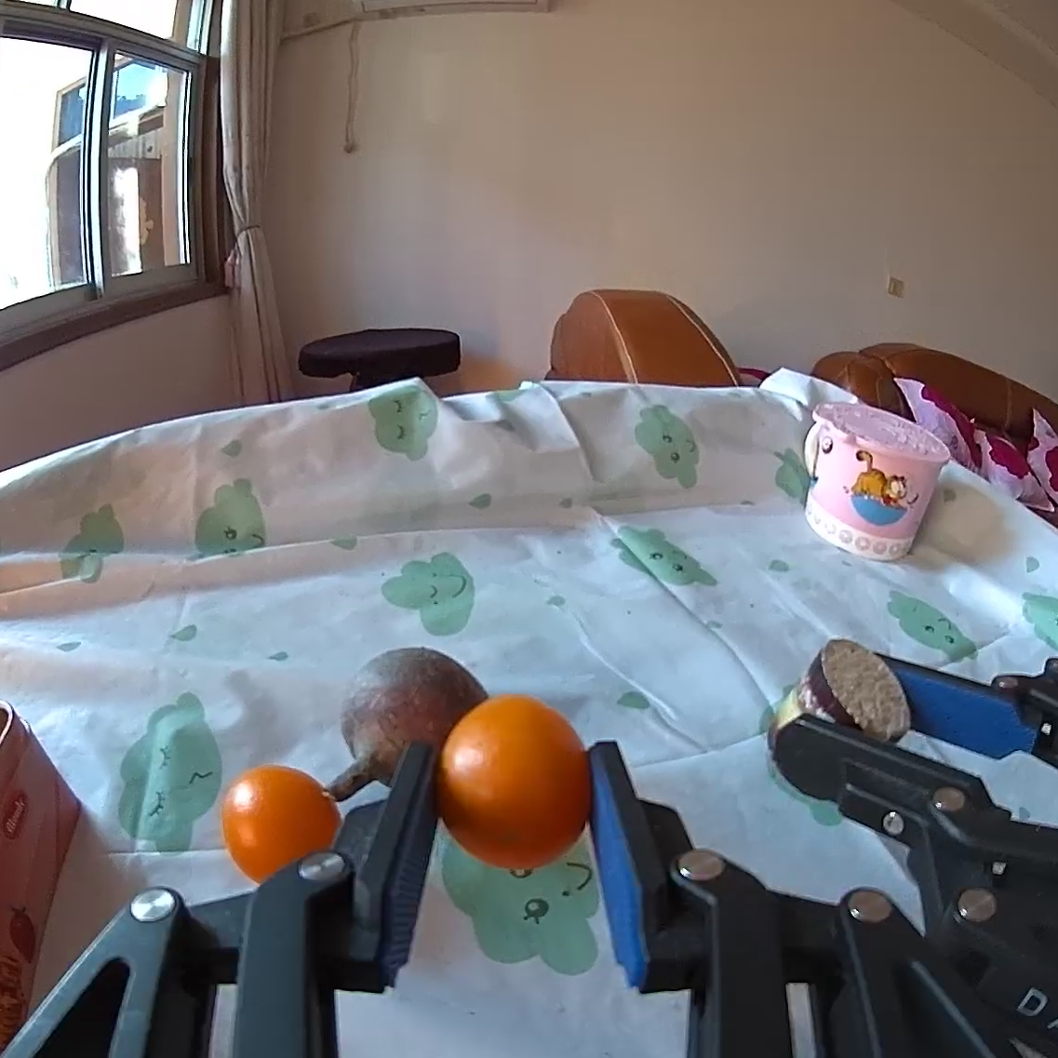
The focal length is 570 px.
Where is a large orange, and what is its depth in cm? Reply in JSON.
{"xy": [515, 766], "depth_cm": 10.6}
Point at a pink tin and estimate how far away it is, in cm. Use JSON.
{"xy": [877, 467], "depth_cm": 29.0}
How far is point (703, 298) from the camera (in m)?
2.05
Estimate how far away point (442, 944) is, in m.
0.14
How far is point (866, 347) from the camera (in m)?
2.07
